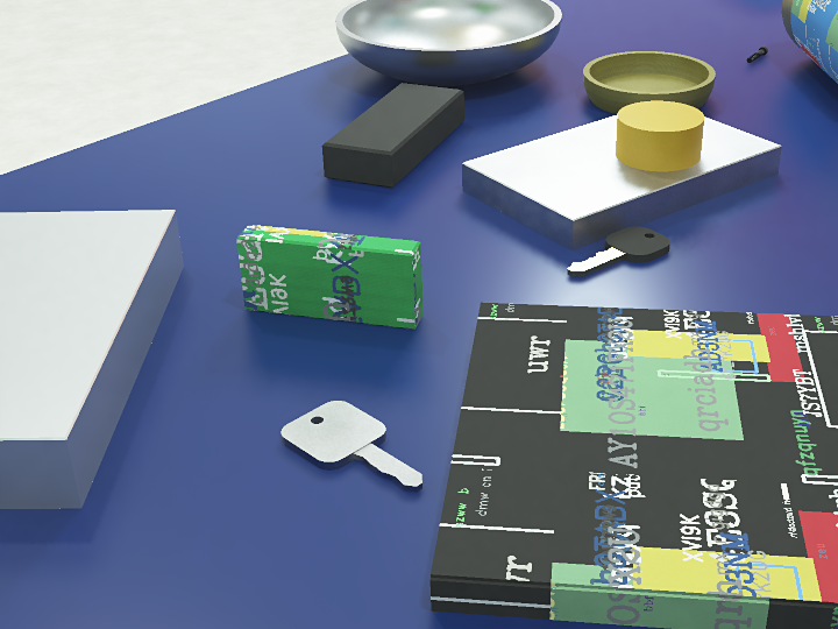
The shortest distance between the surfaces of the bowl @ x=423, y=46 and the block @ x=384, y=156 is 1.3 cm.
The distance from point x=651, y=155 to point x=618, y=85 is 13.3 cm.
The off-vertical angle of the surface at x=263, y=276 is 0 degrees.
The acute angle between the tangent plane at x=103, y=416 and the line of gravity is 0 degrees.
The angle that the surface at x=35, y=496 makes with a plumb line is 0 degrees.
